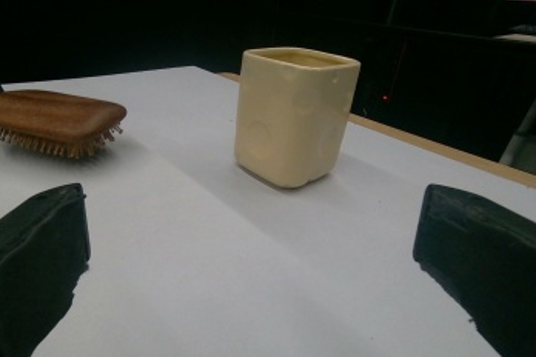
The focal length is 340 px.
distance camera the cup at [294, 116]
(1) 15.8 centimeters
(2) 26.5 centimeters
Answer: (2) 26.5 centimeters
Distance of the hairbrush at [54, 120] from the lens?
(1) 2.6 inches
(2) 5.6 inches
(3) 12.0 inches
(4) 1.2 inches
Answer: (3) 12.0 inches
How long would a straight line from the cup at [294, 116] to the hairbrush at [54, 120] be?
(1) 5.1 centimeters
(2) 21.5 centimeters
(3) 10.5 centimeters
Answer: (2) 21.5 centimeters
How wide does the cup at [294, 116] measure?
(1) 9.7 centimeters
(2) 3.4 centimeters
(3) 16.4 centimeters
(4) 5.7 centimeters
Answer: (1) 9.7 centimeters
